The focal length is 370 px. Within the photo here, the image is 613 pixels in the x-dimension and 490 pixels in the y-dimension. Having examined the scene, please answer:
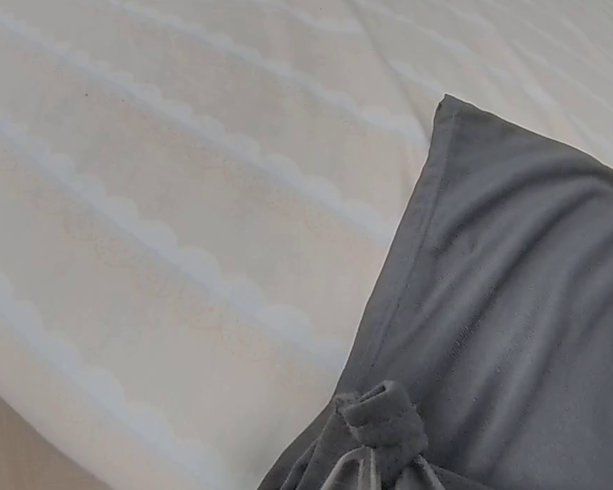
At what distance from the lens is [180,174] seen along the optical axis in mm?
222

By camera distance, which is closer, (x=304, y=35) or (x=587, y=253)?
(x=587, y=253)

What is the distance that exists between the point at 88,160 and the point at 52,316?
0.099 metres

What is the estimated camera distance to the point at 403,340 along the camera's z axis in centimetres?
17.7

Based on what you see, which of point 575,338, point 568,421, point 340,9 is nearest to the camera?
point 568,421

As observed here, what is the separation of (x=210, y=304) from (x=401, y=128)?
0.570 feet

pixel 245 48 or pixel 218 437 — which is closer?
pixel 218 437

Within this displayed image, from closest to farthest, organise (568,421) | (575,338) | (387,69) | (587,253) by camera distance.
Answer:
1. (568,421)
2. (575,338)
3. (587,253)
4. (387,69)

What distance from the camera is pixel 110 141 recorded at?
0.229 meters

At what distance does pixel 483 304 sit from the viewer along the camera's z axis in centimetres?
19.0

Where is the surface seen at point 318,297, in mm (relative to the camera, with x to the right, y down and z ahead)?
(6, 27, 193)

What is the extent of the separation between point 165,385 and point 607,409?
0.251 metres

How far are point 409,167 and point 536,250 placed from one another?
10.1cm

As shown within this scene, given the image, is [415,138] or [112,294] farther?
[415,138]

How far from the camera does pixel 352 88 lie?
26.8cm

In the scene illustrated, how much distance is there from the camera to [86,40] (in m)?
0.278

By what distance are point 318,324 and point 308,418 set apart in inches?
1.85

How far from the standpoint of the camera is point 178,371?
0.171 m

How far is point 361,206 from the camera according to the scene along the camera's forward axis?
0.221 m

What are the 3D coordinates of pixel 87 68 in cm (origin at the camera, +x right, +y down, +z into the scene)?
(-17.7, -13.8, 26.2)

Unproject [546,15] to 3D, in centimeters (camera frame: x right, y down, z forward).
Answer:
(31.9, -33.3, 39.7)

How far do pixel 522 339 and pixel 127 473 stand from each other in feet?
0.722

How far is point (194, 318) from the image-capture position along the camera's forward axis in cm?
18.3
